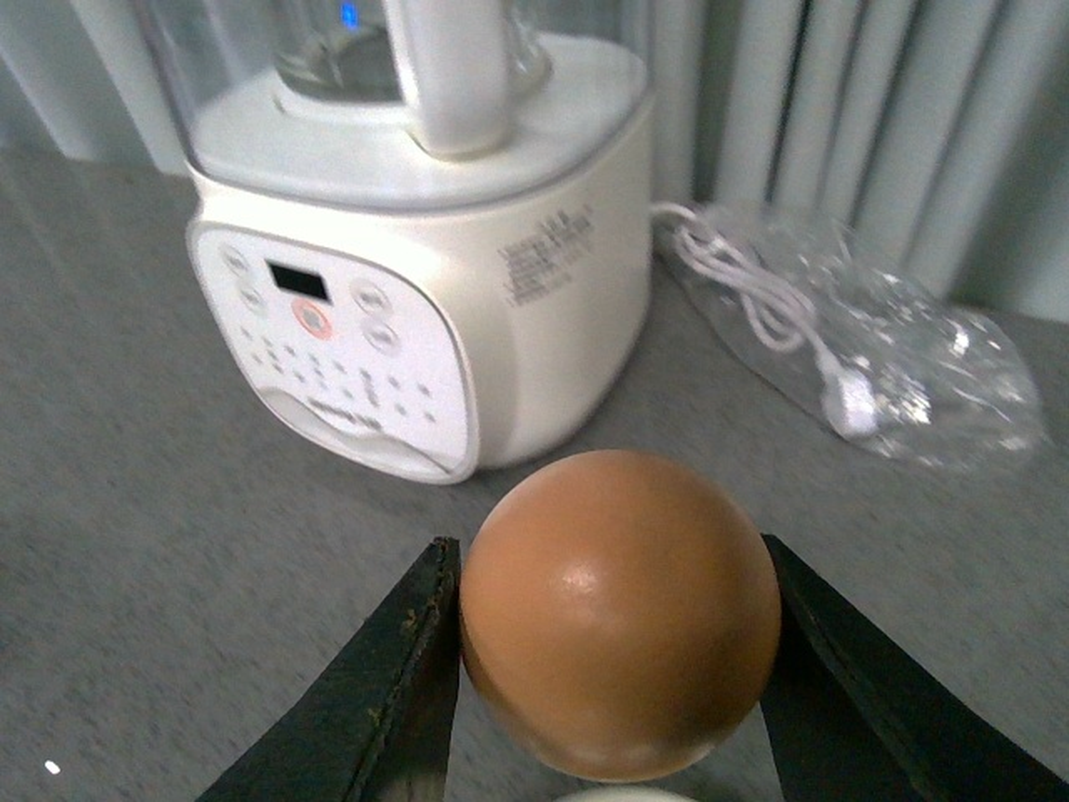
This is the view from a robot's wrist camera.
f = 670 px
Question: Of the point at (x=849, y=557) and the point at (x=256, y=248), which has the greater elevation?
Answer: The point at (x=256, y=248)

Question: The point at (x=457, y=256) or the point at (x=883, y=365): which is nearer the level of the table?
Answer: The point at (x=883, y=365)

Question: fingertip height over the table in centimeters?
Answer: Around 19.7 cm

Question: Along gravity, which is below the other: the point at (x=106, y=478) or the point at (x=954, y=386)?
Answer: The point at (x=106, y=478)

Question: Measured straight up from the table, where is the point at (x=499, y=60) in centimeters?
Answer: Around 20.8 cm

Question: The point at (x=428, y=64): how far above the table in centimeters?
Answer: Around 21.0 cm

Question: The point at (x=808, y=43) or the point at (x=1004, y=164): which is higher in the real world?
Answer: The point at (x=808, y=43)

